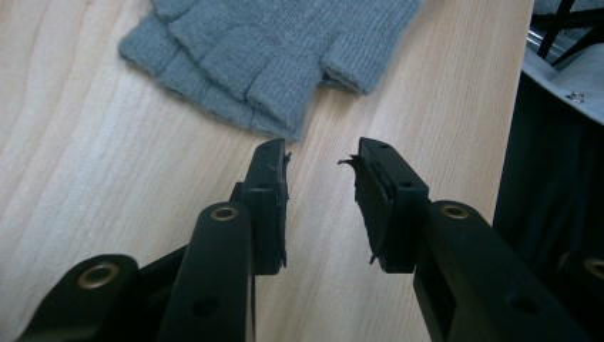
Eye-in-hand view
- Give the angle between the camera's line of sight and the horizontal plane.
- About 74 degrees.
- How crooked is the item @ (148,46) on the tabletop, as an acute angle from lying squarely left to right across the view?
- About 35 degrees.
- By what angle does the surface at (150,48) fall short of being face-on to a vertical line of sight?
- About 4 degrees.
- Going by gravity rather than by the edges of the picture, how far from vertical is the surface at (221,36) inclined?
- About 81 degrees.
